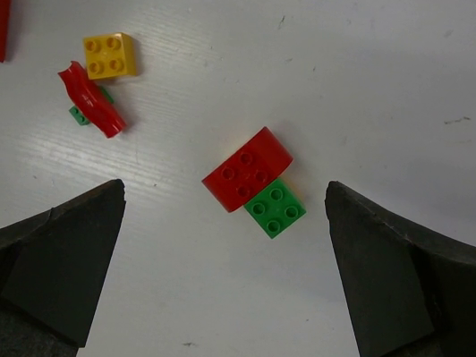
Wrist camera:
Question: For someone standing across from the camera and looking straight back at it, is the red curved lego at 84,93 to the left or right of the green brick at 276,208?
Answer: right

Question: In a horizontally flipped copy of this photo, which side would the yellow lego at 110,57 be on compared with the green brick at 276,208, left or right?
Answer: right

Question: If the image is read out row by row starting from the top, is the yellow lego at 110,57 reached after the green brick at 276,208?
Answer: no

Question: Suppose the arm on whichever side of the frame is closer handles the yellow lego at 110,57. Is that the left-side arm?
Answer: yes

